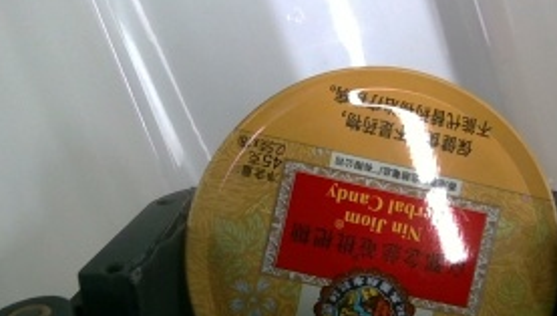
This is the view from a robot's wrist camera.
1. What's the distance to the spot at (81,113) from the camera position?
7.6 in.
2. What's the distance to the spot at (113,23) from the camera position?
7.5 in.
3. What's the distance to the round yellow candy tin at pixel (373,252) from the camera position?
2.7 in.
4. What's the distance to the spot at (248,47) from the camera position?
7.5 in.
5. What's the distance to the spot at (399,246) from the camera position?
2.7 in.
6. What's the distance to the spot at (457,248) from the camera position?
2.6 in.
